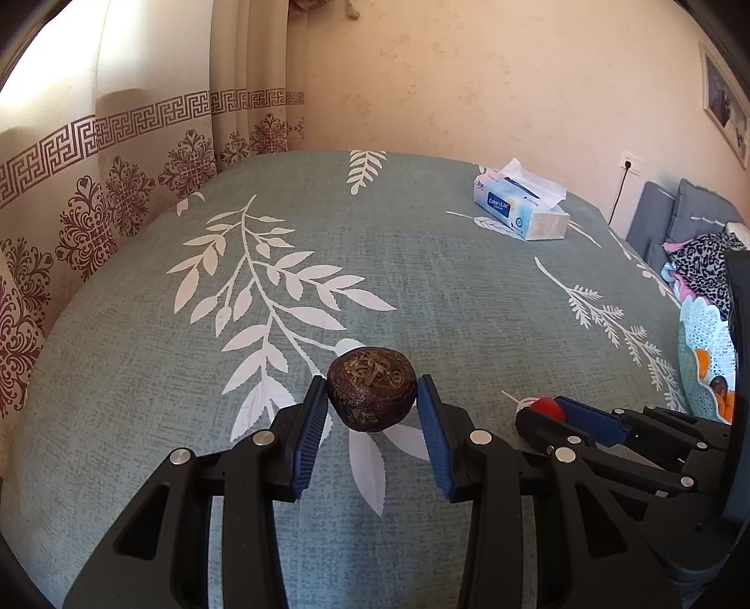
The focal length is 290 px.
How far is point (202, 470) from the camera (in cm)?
6.5
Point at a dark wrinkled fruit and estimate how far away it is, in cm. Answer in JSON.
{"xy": [371, 388], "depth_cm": 10.8}
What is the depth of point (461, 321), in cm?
21.3
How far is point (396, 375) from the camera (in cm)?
11.4
